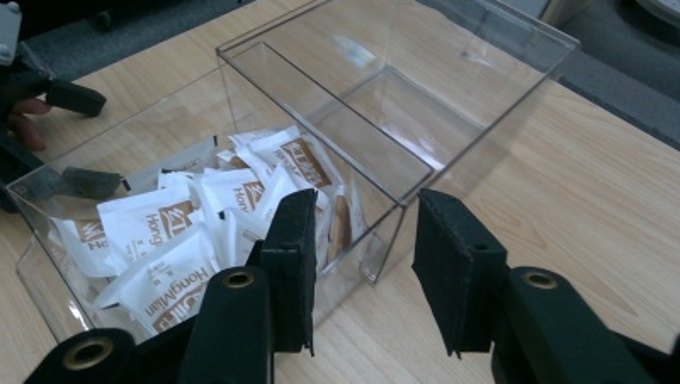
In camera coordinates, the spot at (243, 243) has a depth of 21.2 centimeters.
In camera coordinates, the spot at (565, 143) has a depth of 35.0 centimeters.
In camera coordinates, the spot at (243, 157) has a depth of 25.1 centimeters.
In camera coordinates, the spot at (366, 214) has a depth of 21.8 centimeters.
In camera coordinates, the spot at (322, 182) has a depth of 25.2 centimeters.
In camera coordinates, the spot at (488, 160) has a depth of 28.9 centimeters.
